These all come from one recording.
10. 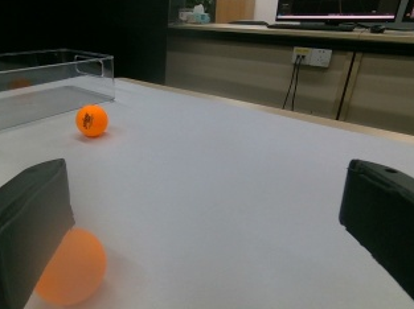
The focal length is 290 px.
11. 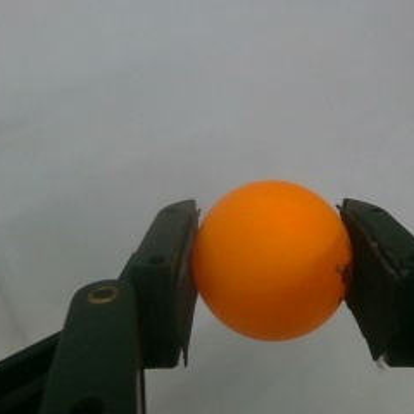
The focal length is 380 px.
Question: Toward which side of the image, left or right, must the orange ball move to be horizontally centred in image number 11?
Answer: left

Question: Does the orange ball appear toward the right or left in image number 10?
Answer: left

